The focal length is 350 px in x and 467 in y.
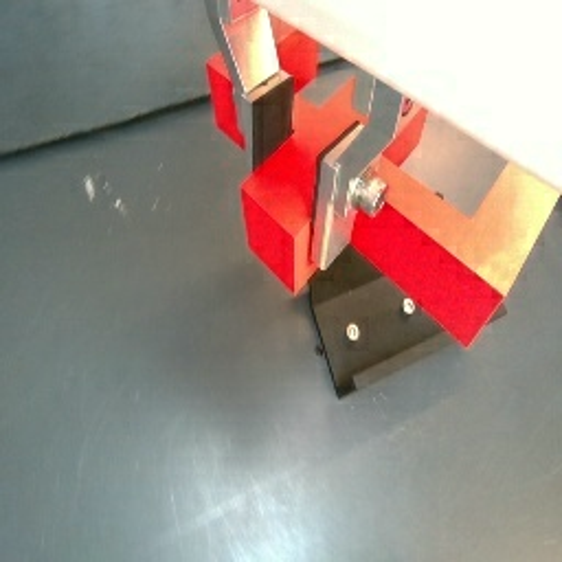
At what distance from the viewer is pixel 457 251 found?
130 millimetres

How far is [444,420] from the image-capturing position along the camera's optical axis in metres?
0.27

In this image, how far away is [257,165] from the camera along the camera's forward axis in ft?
0.51

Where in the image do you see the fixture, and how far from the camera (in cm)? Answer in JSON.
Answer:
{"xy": [372, 334], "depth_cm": 27.6}

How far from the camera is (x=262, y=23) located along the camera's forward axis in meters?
0.13

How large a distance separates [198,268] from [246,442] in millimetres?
110

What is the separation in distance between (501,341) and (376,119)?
256mm

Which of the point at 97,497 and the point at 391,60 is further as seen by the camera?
the point at 97,497

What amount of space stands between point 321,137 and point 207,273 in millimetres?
152

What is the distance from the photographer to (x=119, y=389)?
10.00 inches

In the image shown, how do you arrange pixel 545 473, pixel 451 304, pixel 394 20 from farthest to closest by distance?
pixel 545 473 → pixel 451 304 → pixel 394 20

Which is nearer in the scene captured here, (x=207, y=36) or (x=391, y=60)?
(x=391, y=60)

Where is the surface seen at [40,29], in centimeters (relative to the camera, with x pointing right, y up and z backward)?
(-18.5, 15.1, -27.0)

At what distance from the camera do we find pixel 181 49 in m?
0.30

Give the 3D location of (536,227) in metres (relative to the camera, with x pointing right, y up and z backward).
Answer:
(0.105, 0.017, -0.136)

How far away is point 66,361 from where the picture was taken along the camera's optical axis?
256mm

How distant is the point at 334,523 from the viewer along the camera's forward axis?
0.24 meters

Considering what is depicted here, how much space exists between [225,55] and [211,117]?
0.672ft
